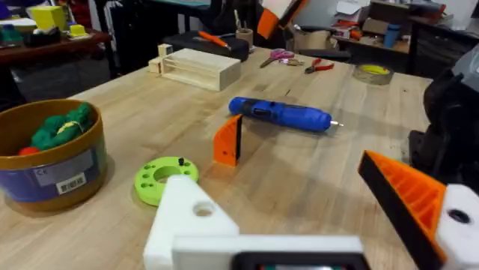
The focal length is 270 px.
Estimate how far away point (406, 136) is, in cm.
54.6
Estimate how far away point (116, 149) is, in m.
0.463
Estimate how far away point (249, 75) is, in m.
0.781
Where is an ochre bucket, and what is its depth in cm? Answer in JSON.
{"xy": [52, 178], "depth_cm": 31.3}
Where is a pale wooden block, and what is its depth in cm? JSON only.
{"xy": [203, 70], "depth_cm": 68.7}
